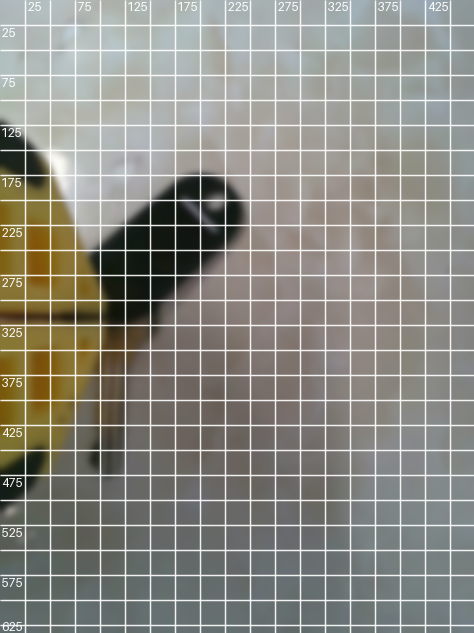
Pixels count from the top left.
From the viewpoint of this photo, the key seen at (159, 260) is 103 millimetres away.
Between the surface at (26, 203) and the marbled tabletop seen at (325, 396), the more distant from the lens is the marbled tabletop seen at (325, 396).
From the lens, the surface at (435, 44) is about 115 millimetres away.
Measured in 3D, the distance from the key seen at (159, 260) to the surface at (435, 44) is 104 millimetres.
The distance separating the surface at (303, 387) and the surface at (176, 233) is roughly 52 millimetres.
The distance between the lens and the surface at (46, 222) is 67 millimetres.
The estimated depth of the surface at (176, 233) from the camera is 105 millimetres.
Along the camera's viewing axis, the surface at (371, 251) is 104 millimetres out.
